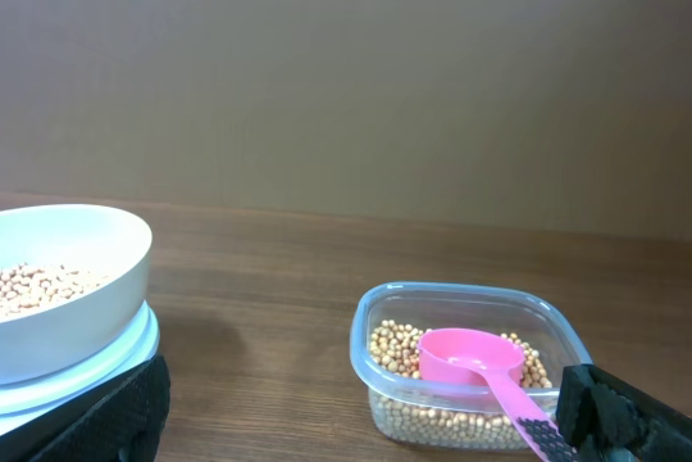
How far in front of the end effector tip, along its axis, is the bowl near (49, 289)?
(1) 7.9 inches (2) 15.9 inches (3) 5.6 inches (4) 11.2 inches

1

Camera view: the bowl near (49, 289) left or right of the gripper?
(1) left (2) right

1

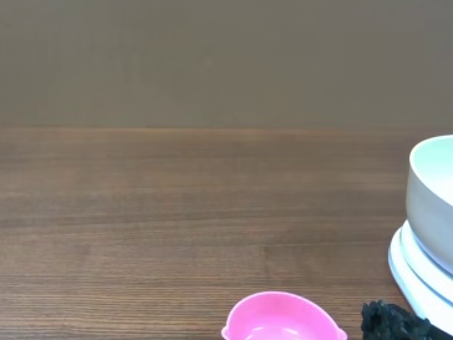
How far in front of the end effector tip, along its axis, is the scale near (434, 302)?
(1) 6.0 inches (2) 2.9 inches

1

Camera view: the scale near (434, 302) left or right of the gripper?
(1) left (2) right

2

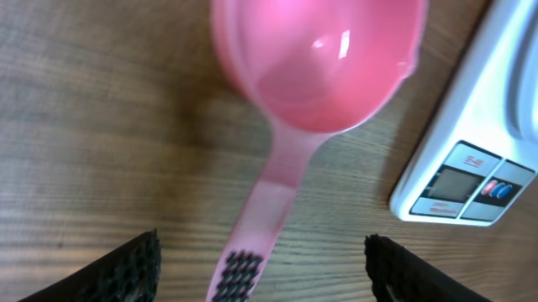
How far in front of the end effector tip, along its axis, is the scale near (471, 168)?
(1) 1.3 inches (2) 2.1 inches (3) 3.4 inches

3

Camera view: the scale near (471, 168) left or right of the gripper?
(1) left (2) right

2

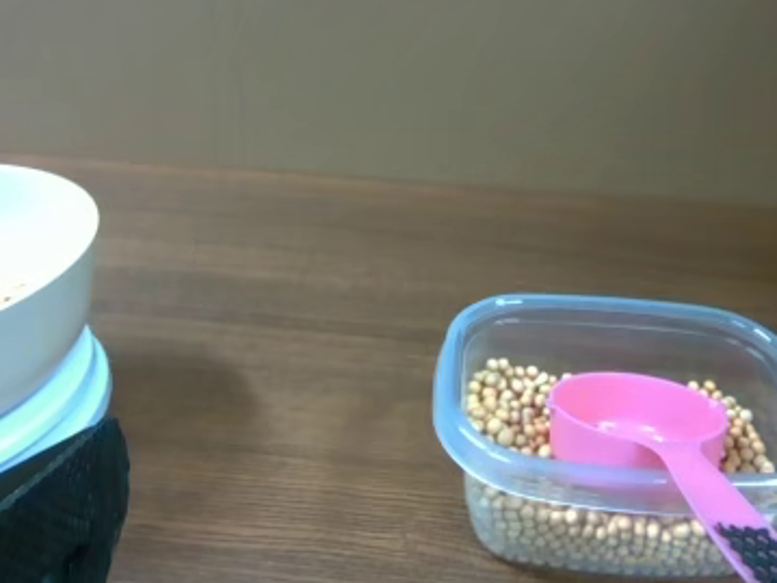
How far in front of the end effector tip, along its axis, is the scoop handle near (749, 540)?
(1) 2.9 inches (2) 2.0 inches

1

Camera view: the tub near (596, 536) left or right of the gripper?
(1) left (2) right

2

